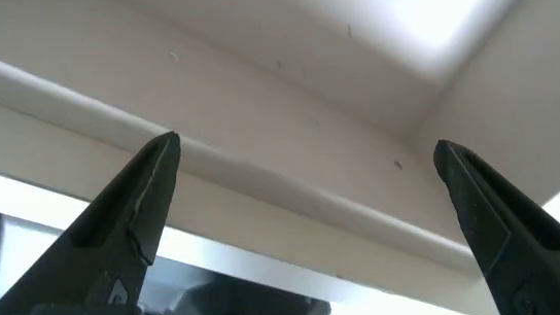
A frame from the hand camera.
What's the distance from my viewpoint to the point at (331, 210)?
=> About 6.4 inches.
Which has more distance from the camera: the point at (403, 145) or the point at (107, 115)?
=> That's the point at (403, 145).
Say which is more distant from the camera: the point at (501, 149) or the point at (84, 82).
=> The point at (501, 149) is farther.
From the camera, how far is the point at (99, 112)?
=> Estimated at 5.1 inches.
